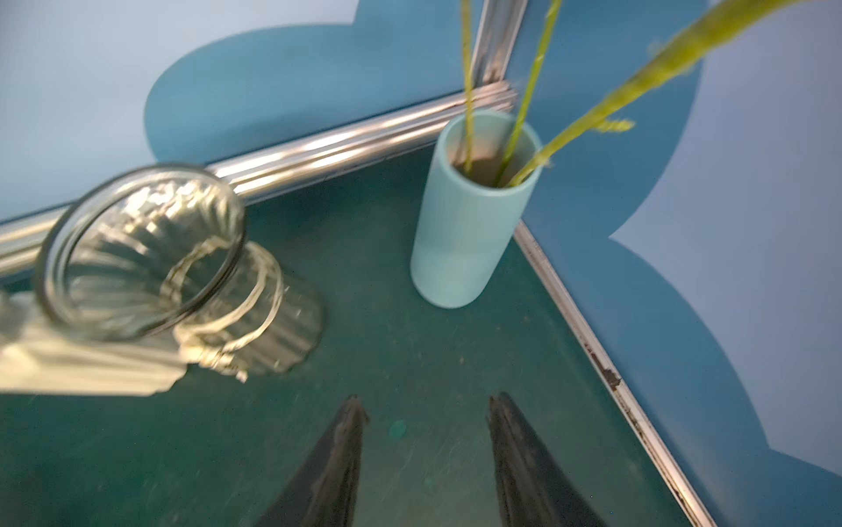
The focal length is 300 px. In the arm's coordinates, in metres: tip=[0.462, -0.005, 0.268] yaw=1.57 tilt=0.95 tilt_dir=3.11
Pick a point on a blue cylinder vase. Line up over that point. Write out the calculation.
Blue cylinder vase: at (469, 218)
Going straight down, the gripper lands at: (408, 420)
Offset right in the picture ≈ 0.036 m
Offset up in the picture ≈ 0.116 m
Picture right, in the arm's axes = (cos(yaw), sin(yaw)) = (cos(1.57), sin(1.57)) = (0.001, 1.000)
Picture up, in the arm's axes = (-sin(yaw), cos(yaw)) = (-1.000, 0.001)
Move = offset right × picture right + offset up × picture up = 0.036 × (0.001, 1.000) + 0.116 × (-1.000, 0.001) = (-0.116, 0.036) m
Target = tip + move = (0.462, -0.005) + (-0.116, 0.036) = (0.346, 0.031) m
Length of the move = √((-0.116)² + 0.036²) = 0.121 m
Already lined up (within 0.02 m)? 0.121 ≥ 0.02, so no
